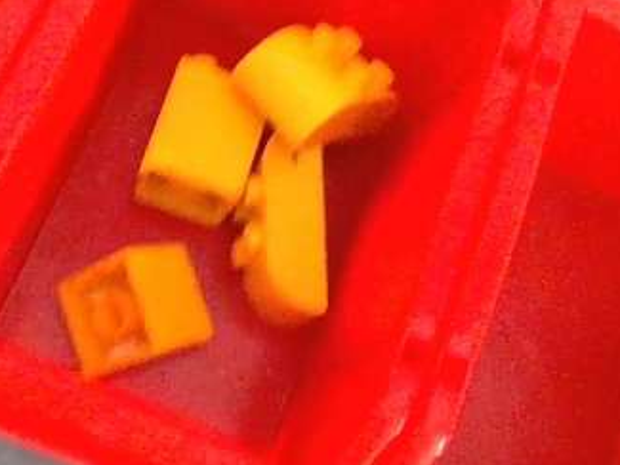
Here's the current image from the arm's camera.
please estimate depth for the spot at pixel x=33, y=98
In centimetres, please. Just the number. 17.2
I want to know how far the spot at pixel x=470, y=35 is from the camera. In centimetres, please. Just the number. 23.9
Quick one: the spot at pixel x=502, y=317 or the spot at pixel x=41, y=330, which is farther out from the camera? spot at pixel x=502, y=317
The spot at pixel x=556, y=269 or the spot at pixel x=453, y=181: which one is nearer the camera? spot at pixel x=453, y=181
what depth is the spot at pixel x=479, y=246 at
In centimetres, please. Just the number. 19.7
